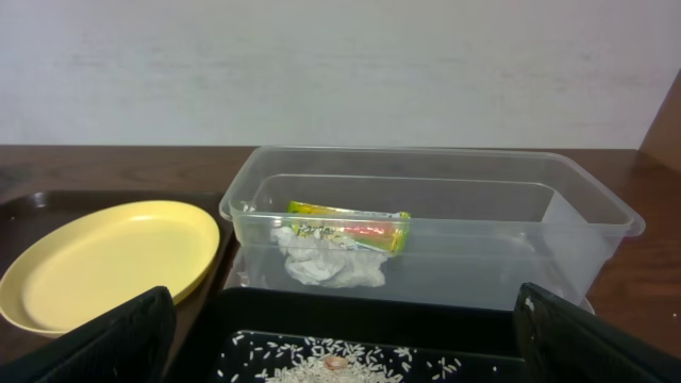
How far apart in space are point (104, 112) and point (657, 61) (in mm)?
906

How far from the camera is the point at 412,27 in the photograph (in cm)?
51.8

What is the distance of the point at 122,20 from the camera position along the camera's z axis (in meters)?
0.515

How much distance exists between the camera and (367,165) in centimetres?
36.3

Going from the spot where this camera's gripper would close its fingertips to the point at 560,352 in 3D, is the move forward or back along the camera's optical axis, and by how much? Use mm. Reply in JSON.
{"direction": "back", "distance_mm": 18}

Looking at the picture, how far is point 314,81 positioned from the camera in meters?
0.561

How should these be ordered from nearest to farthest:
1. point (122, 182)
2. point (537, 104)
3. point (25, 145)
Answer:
point (122, 182)
point (537, 104)
point (25, 145)

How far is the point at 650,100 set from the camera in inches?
22.47

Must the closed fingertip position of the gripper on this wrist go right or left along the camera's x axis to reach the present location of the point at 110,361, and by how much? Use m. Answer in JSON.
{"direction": "left", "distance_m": 0.047}

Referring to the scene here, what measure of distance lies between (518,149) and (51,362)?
0.681m

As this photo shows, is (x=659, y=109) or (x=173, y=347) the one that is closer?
(x=173, y=347)

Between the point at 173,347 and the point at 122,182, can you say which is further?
the point at 122,182

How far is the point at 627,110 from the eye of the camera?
57.9 centimetres

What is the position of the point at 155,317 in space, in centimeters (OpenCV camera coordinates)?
(-4.6, 3.2, 8.7)

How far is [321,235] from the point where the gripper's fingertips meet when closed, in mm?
177

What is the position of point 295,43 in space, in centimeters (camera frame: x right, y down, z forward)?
(-6.5, -22.6, 53.1)

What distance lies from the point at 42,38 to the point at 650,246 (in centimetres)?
87.6

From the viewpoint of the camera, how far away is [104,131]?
0.606m

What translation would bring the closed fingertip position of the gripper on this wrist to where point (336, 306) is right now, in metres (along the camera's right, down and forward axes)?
(0.000, 0.055, 0.169)

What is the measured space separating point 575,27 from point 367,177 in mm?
426

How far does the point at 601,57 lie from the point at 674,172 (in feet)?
0.713

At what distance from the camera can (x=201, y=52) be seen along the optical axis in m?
0.539

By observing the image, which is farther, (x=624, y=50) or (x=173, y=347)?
(x=624, y=50)

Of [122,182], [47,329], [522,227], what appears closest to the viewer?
[522,227]

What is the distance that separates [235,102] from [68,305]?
1.246 feet

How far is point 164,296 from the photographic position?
92mm

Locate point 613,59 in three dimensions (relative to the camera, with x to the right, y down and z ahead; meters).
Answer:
(0.434, -0.206, 0.537)
